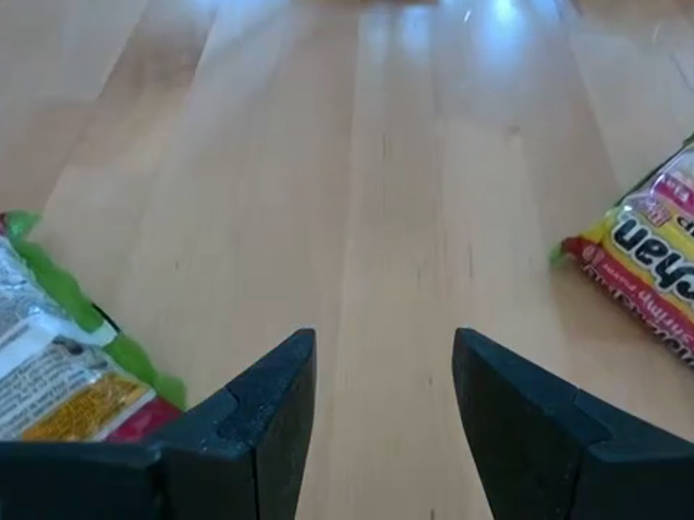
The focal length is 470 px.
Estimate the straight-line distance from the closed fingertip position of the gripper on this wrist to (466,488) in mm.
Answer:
85

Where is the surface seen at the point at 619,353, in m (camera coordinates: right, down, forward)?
(0.112, 0.038, 0.193)

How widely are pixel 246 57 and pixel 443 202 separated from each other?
0.504ft

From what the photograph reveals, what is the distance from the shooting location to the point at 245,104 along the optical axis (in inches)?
10.24

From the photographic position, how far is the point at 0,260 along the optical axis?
6.43 inches

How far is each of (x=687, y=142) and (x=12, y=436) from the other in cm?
29.1

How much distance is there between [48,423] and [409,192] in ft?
0.572

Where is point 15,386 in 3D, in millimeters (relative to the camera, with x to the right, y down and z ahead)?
(-100, 38, 137)

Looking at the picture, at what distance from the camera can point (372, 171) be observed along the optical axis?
0.239 meters

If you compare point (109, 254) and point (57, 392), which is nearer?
point (57, 392)

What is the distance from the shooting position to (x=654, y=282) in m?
0.182

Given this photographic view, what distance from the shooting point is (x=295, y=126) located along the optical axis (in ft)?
0.831

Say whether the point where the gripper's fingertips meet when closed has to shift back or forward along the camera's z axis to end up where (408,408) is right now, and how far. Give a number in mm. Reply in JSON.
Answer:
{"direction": "forward", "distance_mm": 66}

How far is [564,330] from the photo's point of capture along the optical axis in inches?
7.75

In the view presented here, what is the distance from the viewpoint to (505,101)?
0.276 metres

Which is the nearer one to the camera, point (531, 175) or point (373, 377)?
point (373, 377)

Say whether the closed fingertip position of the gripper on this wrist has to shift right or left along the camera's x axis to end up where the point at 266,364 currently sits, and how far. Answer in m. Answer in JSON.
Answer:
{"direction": "left", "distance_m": 0.023}

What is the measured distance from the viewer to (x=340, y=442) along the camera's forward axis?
0.547ft

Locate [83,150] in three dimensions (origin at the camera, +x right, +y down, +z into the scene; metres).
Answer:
(-0.134, -0.055, 0.234)

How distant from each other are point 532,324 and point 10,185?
24.8 cm

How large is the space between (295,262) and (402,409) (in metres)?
0.077

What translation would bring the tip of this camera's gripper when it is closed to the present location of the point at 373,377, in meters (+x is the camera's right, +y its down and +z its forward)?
(0.002, 0.025, 0.071)

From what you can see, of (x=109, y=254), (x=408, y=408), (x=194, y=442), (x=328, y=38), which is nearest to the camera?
(x=194, y=442)

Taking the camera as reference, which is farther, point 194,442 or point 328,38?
point 328,38

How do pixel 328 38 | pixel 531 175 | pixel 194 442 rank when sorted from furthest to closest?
1. pixel 328 38
2. pixel 531 175
3. pixel 194 442

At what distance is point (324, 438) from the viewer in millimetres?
167

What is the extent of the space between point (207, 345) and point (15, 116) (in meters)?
0.175
